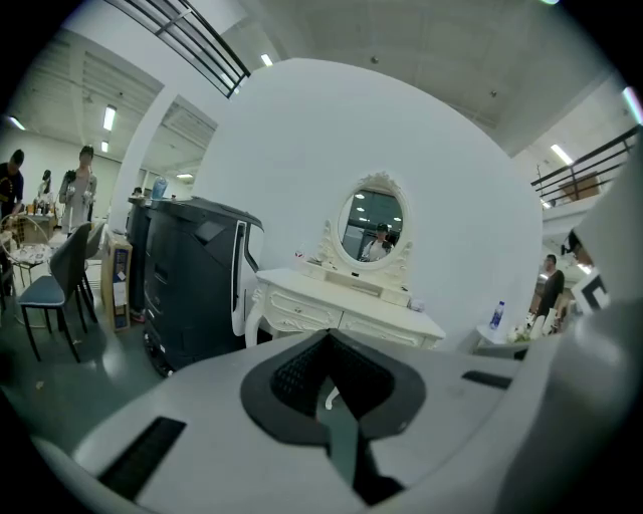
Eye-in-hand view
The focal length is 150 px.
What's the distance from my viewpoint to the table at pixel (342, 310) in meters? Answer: ~0.662m.
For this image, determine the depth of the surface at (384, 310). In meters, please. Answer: ~0.707m.
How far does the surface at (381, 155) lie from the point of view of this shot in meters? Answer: ~0.976m.
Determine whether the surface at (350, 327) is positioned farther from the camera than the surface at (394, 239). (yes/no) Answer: No.
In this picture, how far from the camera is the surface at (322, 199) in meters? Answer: ~1.075m.
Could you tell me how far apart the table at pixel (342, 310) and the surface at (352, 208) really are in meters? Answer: ~0.729m.
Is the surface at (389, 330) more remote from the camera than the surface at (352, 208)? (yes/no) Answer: No.
